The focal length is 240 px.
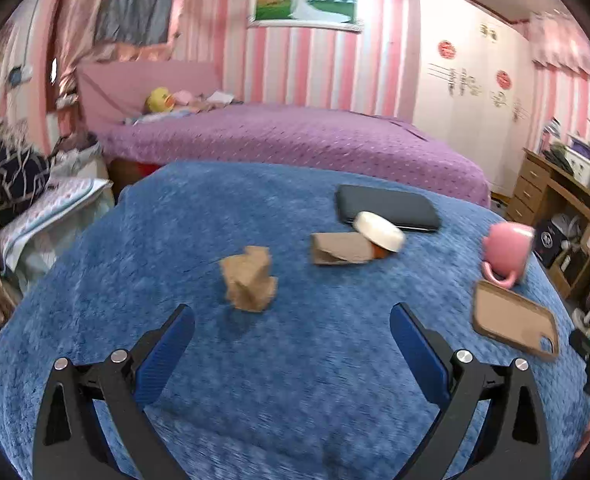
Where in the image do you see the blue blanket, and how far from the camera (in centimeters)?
[291, 399], 12.9 centimeters

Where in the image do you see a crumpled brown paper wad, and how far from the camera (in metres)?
(249, 278), 0.165 metres

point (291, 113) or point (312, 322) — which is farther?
point (291, 113)

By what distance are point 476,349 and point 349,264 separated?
0.157 meters

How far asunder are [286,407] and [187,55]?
2911mm

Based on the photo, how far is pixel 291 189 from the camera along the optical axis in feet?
1.149

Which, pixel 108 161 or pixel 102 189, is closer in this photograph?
pixel 102 189

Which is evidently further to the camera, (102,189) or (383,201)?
(102,189)

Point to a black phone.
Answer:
(385, 213)

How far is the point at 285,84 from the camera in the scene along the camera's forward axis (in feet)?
7.862

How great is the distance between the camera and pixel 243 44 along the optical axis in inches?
83.84

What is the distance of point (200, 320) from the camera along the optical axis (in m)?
0.172

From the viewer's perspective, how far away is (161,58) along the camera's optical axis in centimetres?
144.6

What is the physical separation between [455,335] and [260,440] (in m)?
0.180

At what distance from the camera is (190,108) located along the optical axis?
1.650m

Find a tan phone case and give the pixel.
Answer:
(514,324)

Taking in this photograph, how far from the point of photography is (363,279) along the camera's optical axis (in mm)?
225

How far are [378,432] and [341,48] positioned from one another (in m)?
3.033

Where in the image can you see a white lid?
(378, 231)

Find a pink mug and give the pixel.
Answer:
(506, 251)

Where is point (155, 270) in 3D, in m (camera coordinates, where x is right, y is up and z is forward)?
(-0.135, -0.030, 0.204)

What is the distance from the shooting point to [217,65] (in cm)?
231.0

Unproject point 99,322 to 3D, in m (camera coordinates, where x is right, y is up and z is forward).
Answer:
(-0.167, -0.071, 0.145)
